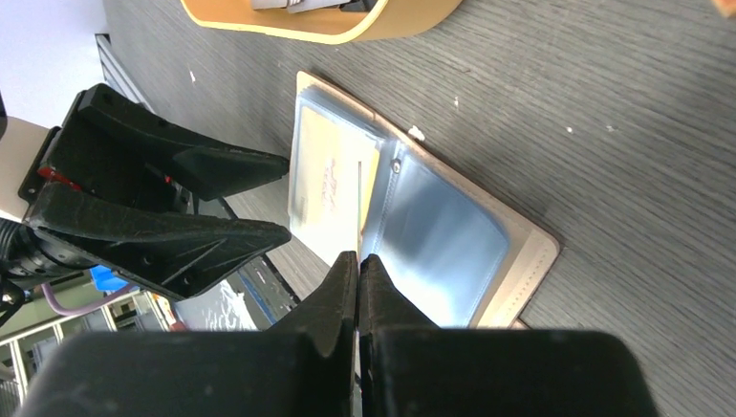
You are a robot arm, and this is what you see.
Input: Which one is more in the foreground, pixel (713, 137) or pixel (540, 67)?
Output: pixel (713, 137)
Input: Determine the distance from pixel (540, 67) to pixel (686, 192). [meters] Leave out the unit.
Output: 0.055
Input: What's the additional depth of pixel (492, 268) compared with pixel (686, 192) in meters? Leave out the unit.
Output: 0.049
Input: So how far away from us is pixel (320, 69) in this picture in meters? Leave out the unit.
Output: 0.220
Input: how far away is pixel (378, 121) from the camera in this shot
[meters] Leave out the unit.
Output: 0.193
